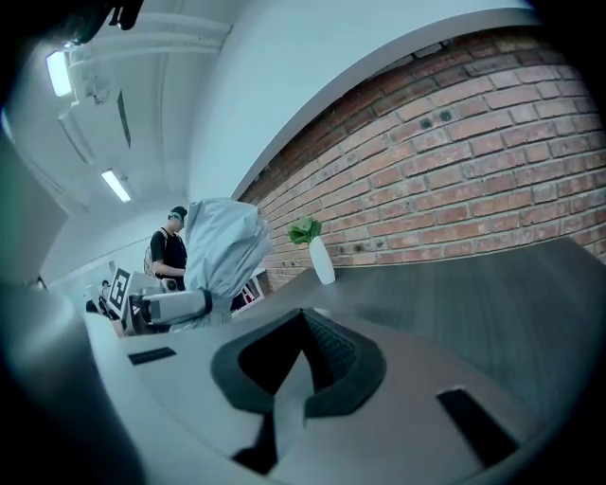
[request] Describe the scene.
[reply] A wide-angle view from a gripper shows a dark tabletop beside a brick wall, with a white vase holding green leaves on it. To the left, a person in a dark top and cap stands near a robotic arm and something draped in pale grey material. Bright ceiling lights hang over the white room.
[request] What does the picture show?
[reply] A gripper's fisheye view of a room with a dark table, a vase of green leaves, a brick wall and a person in the background.
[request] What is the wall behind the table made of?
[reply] It seems to be made of reddish brick.
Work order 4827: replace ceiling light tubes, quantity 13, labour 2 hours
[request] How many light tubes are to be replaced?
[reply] 13 tubes
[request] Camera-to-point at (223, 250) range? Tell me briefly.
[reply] Depth: 14.6 cm.
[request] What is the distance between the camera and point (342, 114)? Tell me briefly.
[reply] Point (342, 114) sits about 44.2 cm away.
